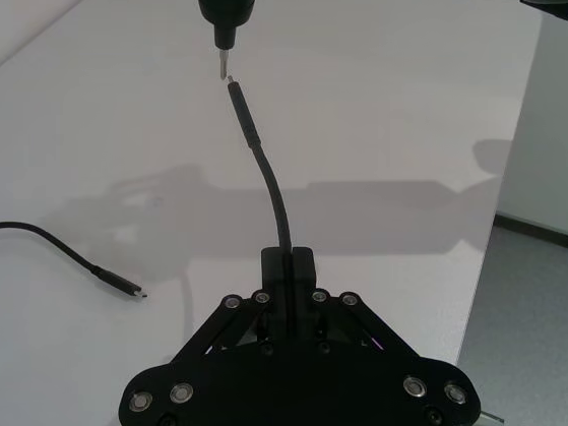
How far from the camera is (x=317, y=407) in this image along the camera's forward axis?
0.098 meters

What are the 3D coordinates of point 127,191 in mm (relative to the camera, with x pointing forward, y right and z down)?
(317, -125, -17)

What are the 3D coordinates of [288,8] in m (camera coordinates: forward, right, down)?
(0.473, 0.005, -0.242)

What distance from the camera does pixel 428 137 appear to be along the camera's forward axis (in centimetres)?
34.6

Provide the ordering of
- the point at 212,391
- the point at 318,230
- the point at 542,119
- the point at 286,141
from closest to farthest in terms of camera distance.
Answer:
the point at 212,391, the point at 318,230, the point at 286,141, the point at 542,119

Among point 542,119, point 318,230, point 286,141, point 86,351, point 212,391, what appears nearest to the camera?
point 212,391

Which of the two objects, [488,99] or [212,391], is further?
[488,99]

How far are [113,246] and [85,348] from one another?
0.241ft

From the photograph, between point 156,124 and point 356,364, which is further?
point 156,124

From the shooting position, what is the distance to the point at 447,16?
45.4cm

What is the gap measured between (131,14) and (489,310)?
3.769ft

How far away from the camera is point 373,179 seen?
321 mm

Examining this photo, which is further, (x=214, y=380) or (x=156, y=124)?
(x=156, y=124)

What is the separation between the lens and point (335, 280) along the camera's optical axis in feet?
0.902

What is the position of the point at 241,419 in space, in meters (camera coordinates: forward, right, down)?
(0.095, -0.010, 0.050)

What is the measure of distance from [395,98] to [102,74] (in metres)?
0.296

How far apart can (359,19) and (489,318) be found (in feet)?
3.251

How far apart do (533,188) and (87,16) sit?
1159 millimetres

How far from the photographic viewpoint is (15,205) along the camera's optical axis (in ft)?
1.018

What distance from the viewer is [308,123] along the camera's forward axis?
1.171 ft

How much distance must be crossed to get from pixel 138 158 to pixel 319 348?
273mm

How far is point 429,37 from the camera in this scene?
43.1 cm

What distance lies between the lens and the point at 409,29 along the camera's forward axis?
440 mm
